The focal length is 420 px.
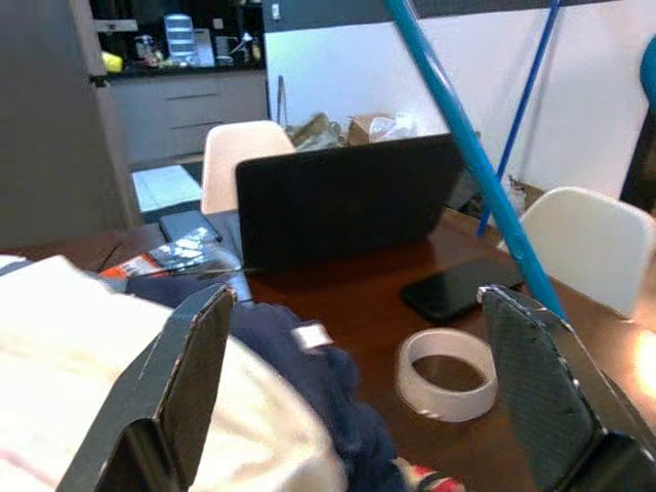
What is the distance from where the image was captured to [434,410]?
326mm

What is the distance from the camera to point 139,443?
6.8 centimetres

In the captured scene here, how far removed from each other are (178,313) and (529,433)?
76 millimetres

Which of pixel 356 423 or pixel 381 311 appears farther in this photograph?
pixel 381 311

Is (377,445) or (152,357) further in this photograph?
(377,445)

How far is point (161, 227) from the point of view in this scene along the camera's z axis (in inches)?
25.96

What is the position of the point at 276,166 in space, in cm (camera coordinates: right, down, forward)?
(-5.4, -8.0, 42.2)

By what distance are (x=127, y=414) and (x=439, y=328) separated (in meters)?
0.403

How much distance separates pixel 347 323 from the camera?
437 millimetres

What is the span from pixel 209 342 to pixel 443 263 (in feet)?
1.653

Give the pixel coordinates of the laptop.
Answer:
(342, 209)

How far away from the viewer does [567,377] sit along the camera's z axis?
0.073 meters

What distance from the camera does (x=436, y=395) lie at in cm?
32.2

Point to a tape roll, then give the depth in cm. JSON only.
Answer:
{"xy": [448, 374], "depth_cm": 37.6}

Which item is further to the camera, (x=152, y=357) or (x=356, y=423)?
(x=356, y=423)

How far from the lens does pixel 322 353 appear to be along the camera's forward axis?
0.833 ft

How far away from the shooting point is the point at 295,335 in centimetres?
25.0

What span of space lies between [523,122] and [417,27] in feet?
4.421

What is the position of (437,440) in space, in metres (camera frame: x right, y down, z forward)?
(0.081, 0.146, 0.311)
